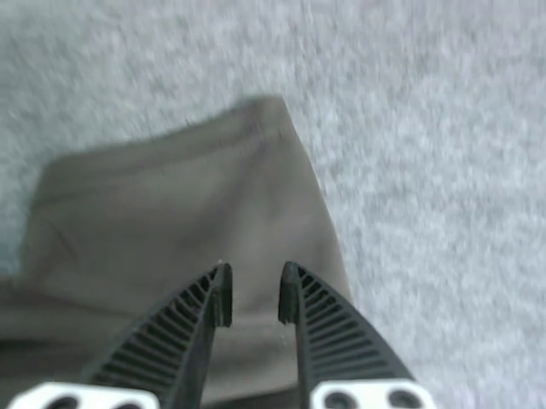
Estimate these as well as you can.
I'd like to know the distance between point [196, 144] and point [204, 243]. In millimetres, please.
46 mm.
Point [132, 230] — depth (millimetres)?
172 mm.
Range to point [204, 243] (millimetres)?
172 mm.
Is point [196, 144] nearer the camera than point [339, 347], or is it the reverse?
Point [339, 347].
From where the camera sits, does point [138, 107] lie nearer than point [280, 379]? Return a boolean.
False
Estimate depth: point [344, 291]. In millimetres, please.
171 mm.
